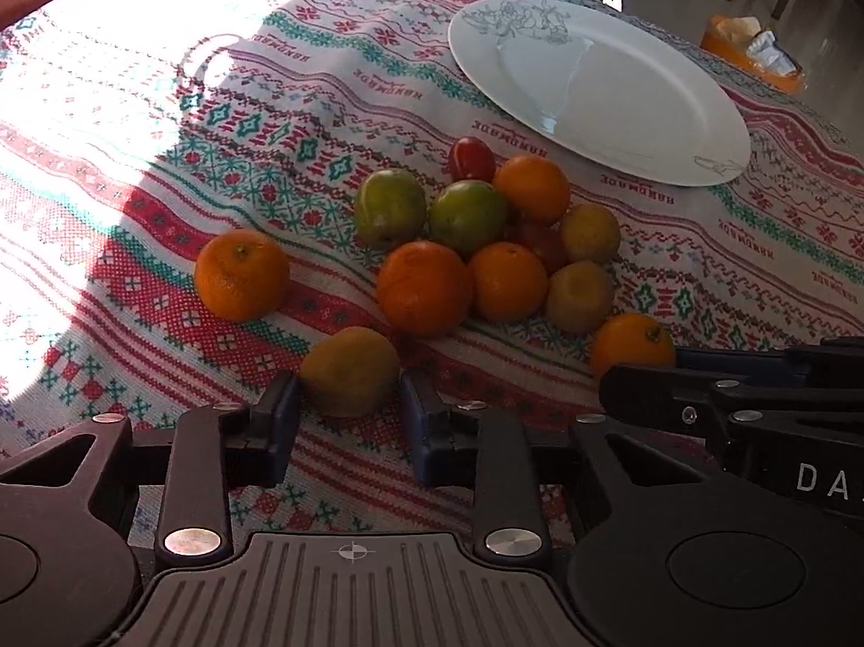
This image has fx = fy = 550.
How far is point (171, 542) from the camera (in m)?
0.061
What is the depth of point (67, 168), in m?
0.215
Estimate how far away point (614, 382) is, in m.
0.153
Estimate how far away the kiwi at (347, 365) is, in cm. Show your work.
True size ≈ 2.6 cm
Opposite edges: (336, 333), (366, 414)
Size in the image = √((366 - 336)² + (414 - 333)²) = 86 px
Depth = focal length · true size / size in the image = 550 · 2.6 / 86 = 16.6 cm
